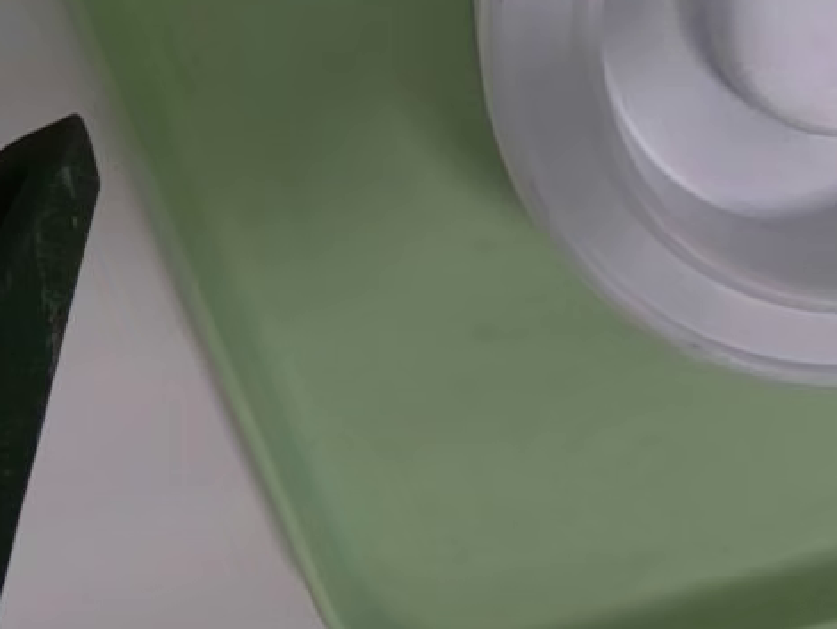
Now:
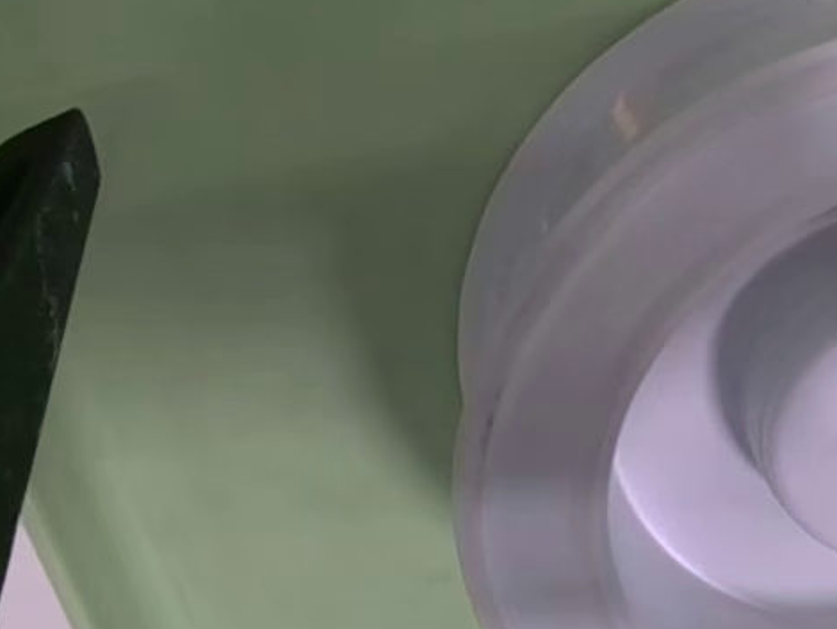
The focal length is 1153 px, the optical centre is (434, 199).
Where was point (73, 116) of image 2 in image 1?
on the gripper
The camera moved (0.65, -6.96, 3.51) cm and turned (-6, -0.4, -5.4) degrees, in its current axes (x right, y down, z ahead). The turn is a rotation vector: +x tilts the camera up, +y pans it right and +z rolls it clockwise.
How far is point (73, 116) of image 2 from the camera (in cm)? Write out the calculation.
Match in image 1: it moves with the camera, so can't triangulate
Depth by eye ≈ 12.4 cm
